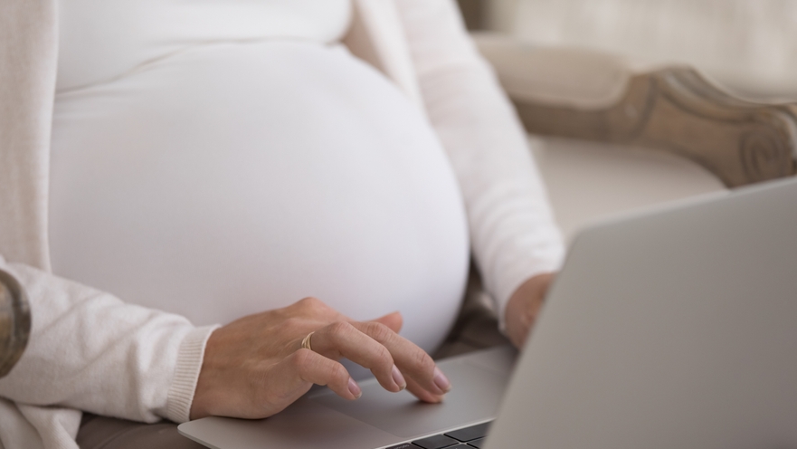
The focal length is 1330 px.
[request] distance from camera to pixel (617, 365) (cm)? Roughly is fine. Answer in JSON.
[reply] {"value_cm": 84}
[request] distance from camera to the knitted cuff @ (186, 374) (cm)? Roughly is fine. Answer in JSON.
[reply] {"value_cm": 108}
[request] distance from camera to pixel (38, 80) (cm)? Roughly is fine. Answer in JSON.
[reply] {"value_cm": 112}
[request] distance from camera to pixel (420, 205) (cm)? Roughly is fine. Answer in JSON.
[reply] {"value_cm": 127}
